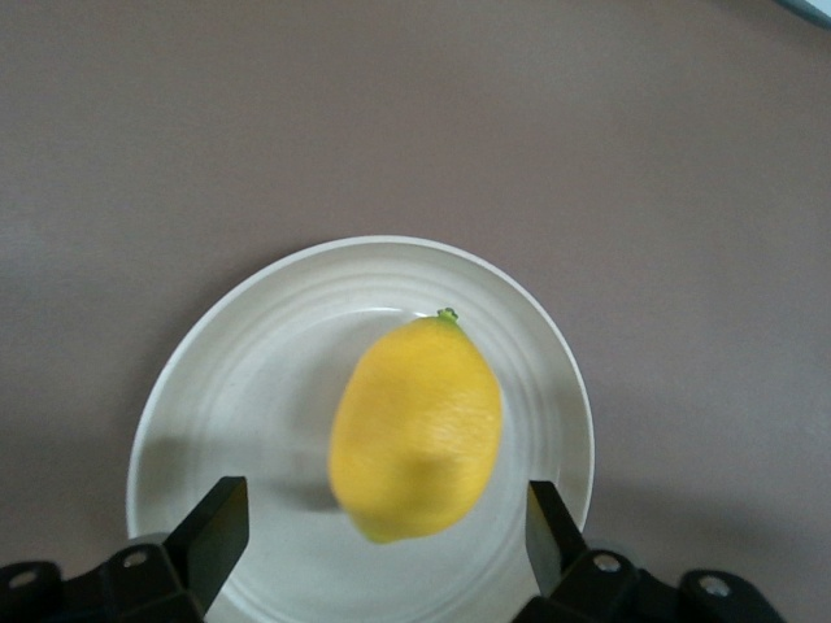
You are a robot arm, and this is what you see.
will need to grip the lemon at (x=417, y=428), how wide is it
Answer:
~2.7 inches
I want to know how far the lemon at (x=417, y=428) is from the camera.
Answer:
~6.2 inches
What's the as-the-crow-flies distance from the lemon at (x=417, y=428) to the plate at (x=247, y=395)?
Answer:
~3.1 inches
